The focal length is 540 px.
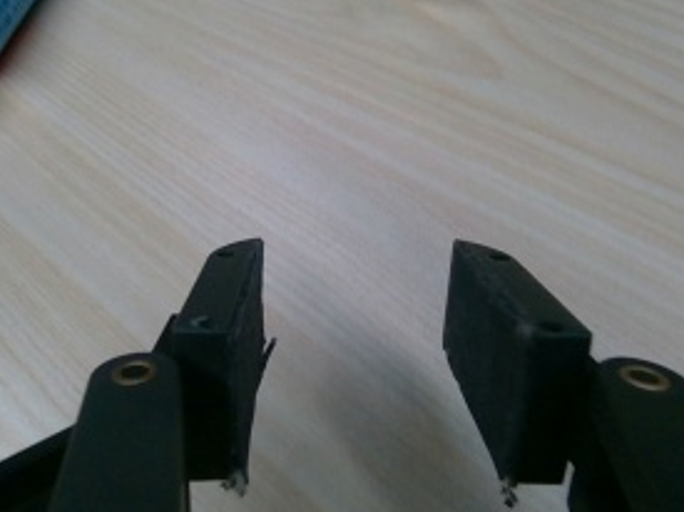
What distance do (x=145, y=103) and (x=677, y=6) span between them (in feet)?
0.587

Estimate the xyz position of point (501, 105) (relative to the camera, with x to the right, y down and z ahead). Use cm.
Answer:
(4.8, -4.6, 16.7)

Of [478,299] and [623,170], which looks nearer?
[478,299]

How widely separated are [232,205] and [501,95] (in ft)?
0.291

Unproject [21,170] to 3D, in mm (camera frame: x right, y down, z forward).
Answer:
(-100, -27, 160)

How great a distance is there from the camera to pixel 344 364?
13.2 cm

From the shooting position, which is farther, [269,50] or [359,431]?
[269,50]

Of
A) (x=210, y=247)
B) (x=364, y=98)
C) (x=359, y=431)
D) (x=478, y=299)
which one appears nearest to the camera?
(x=478, y=299)

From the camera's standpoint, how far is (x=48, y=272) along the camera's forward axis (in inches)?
5.67

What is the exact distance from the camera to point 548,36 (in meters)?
0.180

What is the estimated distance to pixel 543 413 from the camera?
0.240 feet

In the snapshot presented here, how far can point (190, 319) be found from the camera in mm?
72

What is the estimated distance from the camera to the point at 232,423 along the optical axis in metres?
0.073

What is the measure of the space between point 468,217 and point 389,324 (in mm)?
38

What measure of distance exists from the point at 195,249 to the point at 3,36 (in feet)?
0.356

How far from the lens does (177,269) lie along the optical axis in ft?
0.471

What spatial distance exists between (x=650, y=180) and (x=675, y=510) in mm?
125

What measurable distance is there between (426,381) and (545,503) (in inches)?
1.42

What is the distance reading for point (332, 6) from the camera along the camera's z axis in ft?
0.626

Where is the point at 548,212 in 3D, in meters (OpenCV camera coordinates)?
(0.055, -0.012, 0.149)

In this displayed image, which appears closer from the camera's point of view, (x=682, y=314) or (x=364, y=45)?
(x=682, y=314)

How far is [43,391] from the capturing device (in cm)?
12.9

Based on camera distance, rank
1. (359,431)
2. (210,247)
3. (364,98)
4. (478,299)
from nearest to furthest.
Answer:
1. (478,299)
2. (359,431)
3. (210,247)
4. (364,98)
